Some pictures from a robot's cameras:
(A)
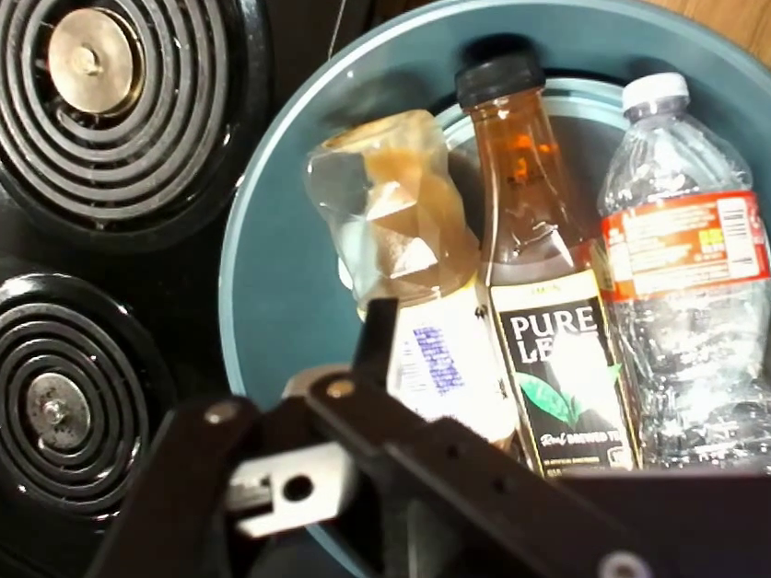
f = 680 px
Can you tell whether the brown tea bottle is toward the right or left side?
right

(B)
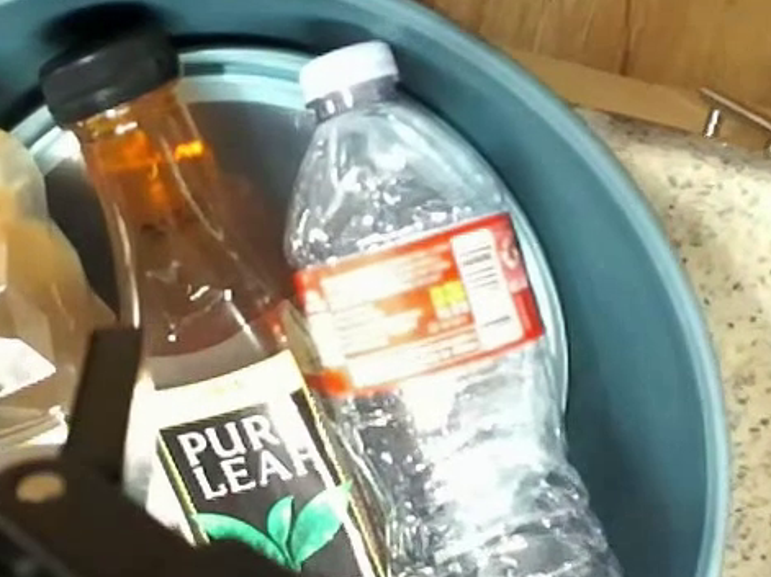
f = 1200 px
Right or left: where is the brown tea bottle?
left

